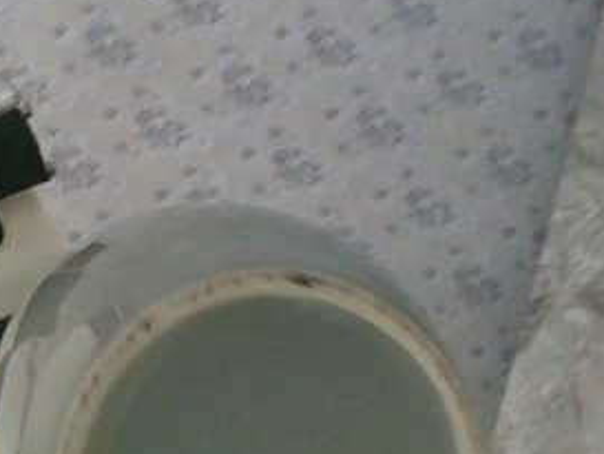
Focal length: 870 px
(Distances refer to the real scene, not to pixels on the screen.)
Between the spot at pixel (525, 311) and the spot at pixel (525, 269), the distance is 0.04 metres.
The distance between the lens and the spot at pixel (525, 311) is 0.85 metres.
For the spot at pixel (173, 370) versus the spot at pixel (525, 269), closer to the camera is the spot at pixel (173, 370).
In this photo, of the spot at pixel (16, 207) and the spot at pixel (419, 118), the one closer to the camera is the spot at pixel (16, 207).
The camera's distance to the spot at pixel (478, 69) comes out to 0.83 metres.
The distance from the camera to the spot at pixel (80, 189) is 0.76 metres.
